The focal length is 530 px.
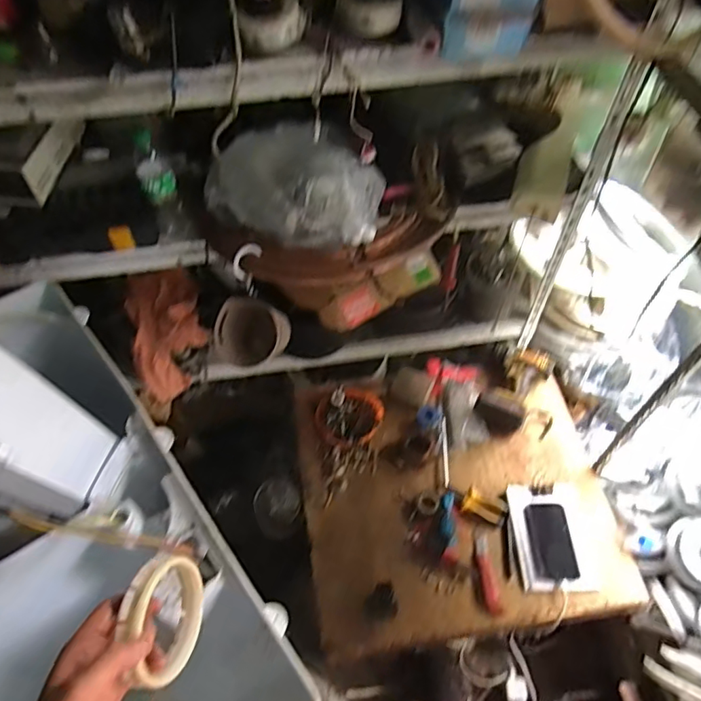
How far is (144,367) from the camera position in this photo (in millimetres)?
1193

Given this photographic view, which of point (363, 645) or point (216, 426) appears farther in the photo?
point (216, 426)

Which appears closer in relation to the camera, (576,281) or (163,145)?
(163,145)

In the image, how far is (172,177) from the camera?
2.940 ft

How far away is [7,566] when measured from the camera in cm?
61.5

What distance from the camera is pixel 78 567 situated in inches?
27.37

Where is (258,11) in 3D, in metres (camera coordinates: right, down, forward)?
(-0.124, -0.459, 0.738)

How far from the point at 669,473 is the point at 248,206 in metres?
1.101

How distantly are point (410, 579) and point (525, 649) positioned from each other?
39.5 centimetres

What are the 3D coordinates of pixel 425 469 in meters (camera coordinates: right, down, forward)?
(0.172, 0.272, 1.201)

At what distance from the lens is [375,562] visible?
1.109 metres

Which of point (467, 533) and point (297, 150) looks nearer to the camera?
point (297, 150)

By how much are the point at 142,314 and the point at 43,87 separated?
53.0 cm

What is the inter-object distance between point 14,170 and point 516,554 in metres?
1.135

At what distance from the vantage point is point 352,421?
121.2cm

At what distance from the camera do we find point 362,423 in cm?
121.4

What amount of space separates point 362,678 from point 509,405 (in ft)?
2.356

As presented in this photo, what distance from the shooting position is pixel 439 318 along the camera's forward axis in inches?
52.18

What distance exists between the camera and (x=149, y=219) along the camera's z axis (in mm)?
933

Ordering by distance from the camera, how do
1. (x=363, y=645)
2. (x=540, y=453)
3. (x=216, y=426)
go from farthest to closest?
(x=216, y=426)
(x=540, y=453)
(x=363, y=645)

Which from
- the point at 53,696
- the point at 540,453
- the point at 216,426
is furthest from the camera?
the point at 216,426

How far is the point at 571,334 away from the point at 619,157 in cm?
44.7

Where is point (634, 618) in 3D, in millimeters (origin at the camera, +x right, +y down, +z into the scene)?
(604, 572, 1110)
